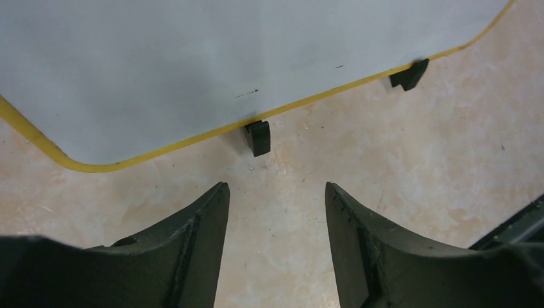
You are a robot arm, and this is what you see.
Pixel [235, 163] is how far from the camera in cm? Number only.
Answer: 21.1
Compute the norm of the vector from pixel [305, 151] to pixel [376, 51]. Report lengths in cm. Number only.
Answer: 9.3
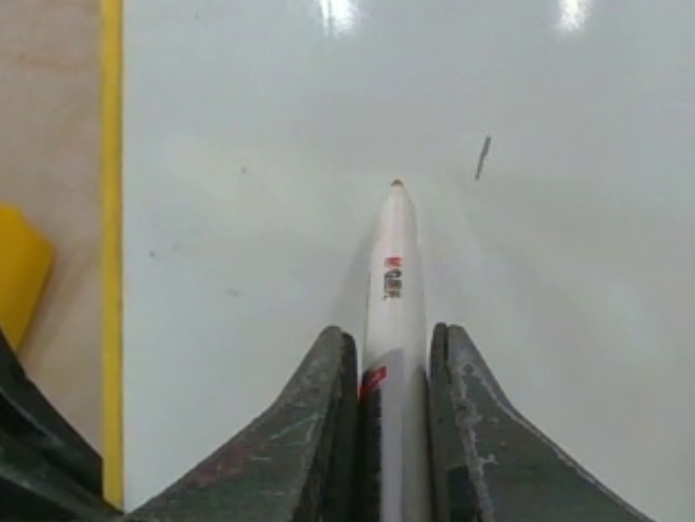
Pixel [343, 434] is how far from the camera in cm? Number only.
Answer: 10.6
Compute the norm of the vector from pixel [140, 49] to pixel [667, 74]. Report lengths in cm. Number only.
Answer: 13.2
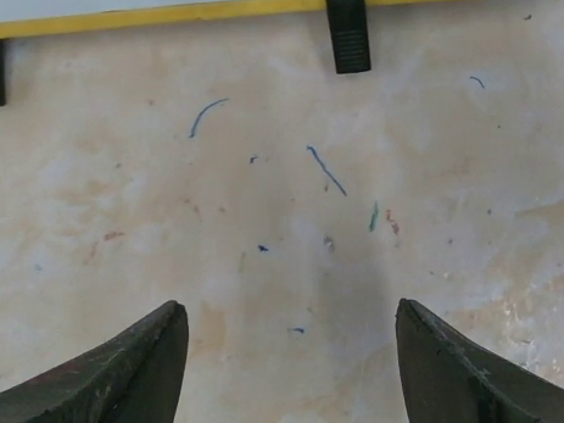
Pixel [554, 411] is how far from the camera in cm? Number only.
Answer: 7.4
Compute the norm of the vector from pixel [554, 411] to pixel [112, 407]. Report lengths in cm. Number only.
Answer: 7.0
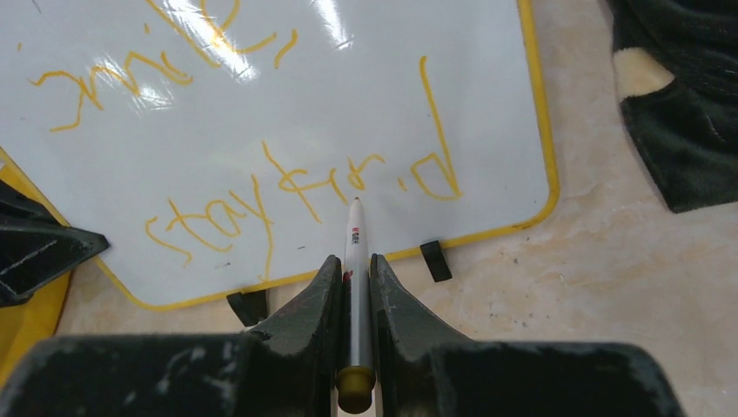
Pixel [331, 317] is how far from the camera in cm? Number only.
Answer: 8.9
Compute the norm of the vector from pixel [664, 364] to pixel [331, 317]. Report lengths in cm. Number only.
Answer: 23.1
